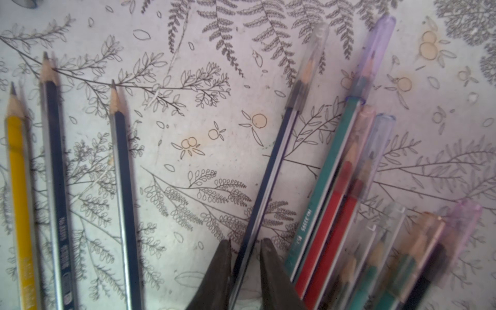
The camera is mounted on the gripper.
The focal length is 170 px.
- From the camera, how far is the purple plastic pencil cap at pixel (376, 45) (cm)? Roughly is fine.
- The camera is 10 cm from the purple plastic pencil cap at pixel (376, 45).
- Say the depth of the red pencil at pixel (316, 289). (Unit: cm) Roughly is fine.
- 9 cm, roughly.
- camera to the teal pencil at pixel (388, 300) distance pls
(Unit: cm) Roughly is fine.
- Its depth is about 9 cm.
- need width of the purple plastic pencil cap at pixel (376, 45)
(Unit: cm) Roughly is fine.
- 1 cm
